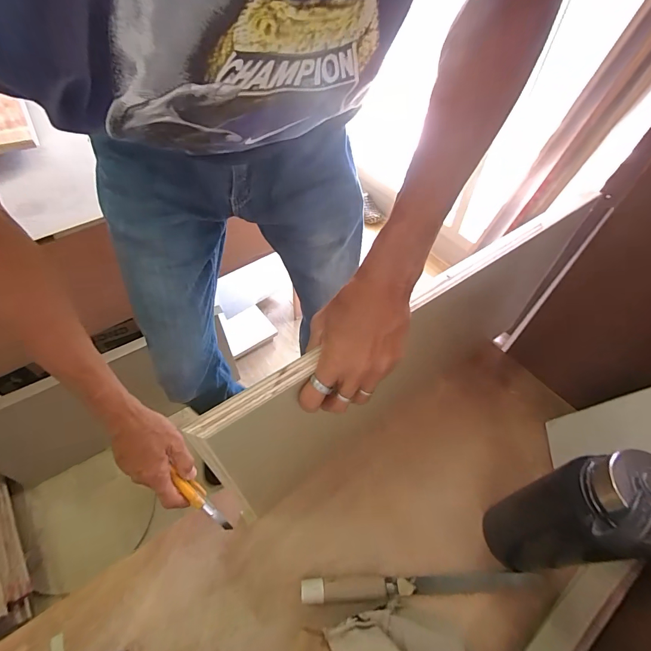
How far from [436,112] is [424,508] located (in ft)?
1.689

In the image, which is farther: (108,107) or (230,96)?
(230,96)

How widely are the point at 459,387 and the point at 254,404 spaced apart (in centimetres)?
50.5

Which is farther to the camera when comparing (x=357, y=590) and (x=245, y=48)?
(x=357, y=590)

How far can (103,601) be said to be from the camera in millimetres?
450

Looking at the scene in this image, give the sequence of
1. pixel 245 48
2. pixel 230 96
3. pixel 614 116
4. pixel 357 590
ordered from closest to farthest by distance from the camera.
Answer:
1. pixel 245 48
2. pixel 230 96
3. pixel 357 590
4. pixel 614 116

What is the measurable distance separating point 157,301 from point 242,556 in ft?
1.217

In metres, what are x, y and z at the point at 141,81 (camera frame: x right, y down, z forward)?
(-0.103, -0.136, 0.197)

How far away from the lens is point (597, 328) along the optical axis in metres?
0.703

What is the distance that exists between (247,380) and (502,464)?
0.810m

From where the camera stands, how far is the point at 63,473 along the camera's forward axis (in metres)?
0.977

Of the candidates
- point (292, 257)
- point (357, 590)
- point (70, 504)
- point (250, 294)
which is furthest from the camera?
point (250, 294)

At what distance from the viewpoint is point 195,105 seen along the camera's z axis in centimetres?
22.3

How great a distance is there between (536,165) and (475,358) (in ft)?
1.614

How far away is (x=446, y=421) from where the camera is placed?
63.8 cm

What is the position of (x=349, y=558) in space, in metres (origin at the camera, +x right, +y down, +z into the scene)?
(0.033, 0.317, 0.480)

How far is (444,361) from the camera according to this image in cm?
70.7

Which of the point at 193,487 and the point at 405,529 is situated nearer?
the point at 193,487

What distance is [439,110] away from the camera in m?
0.282

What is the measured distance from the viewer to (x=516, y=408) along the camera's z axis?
2.123 ft

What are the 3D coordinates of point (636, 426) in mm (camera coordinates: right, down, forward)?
(446, 145, 505)

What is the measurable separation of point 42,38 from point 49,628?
605mm

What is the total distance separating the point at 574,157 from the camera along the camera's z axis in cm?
78.0
